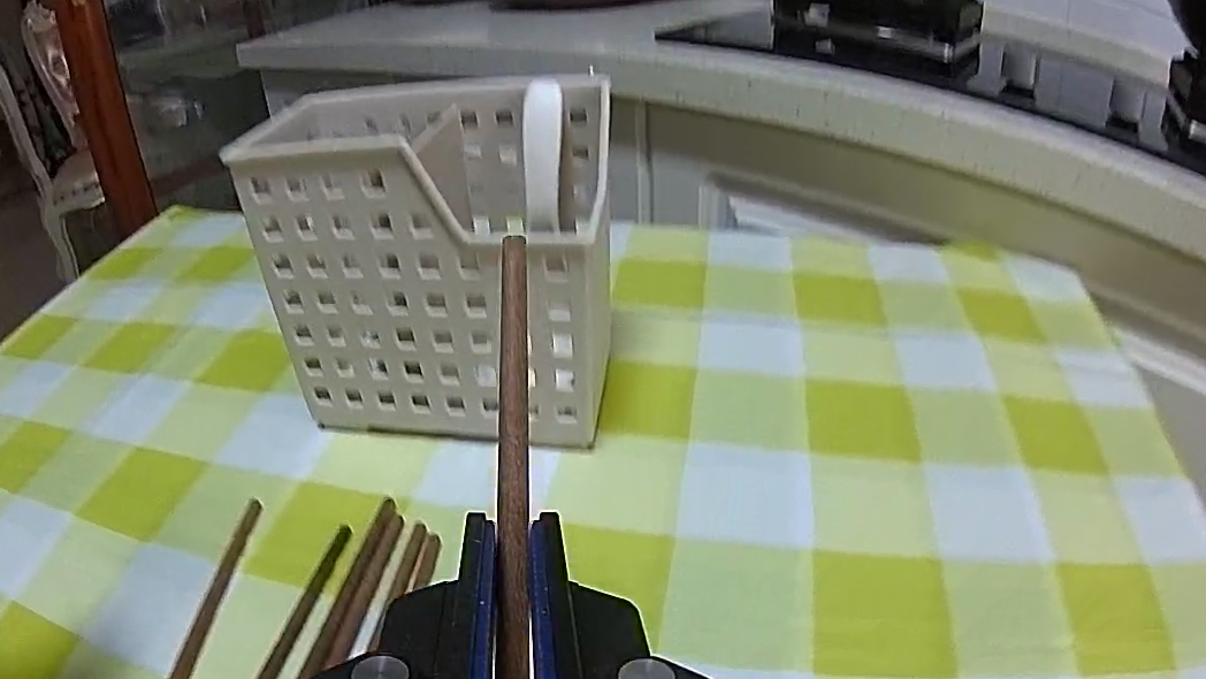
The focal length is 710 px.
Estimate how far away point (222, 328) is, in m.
0.45
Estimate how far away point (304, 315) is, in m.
0.31
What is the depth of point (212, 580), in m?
0.28
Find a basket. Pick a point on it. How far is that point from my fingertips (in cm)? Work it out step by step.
Where the fingertips would meet: pixel (515, 561), depth ≈ 12.9 cm
Basket: pixel (380, 198), depth ≈ 26.4 cm
Ahead = object depth - fingertip depth = 26.4 - 12.9 = 13.5 cm
Right of the fingertips ≈ -5.1 cm
Down from the fingertips ≈ -10.0 cm
Total distance = sqrt(ahead^2 + right^2 + down^2) = sqrt(13.5^2 + (-5.1)^2 + (-10.0)^2) = 17.6 cm
